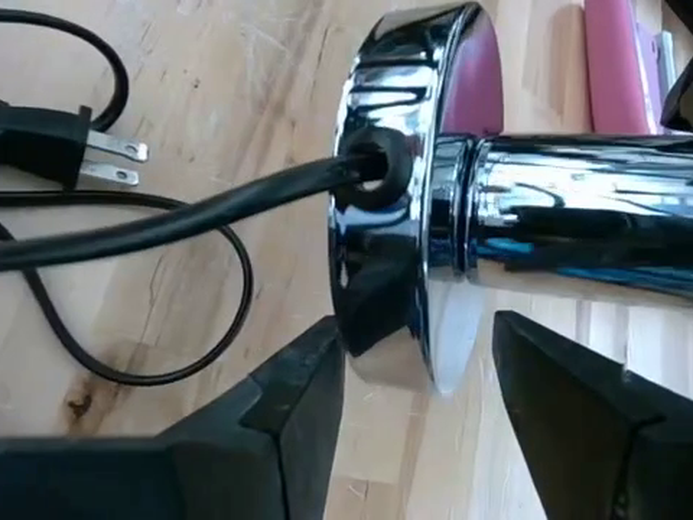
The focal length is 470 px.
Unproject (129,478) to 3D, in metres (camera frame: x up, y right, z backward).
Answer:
(-0.017, -0.017, -0.036)

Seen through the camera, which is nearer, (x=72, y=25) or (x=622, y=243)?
(x=622, y=243)

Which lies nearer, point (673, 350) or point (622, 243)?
point (622, 243)

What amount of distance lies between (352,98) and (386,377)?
2.34 inches

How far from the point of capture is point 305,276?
192 mm

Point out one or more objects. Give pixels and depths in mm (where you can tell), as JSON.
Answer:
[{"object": "black cord", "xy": [201, 217]}, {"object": "chrome disc", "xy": [419, 347], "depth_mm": 96}, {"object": "round disc", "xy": [397, 210], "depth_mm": 87}]

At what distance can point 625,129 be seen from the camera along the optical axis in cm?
30.3

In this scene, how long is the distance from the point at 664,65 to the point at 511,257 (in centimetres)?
35.1

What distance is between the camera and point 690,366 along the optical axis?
0.347 m

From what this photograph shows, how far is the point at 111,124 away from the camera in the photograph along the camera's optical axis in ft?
0.533

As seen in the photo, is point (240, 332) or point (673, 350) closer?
point (240, 332)

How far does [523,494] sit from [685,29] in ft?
1.556

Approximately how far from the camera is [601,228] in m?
0.088

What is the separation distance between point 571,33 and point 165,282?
12.87 inches

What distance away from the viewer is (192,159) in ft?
0.576

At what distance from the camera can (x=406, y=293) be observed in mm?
90

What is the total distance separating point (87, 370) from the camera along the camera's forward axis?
148 mm

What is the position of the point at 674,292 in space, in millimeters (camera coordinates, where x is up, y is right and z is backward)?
(-7, 66, -91)
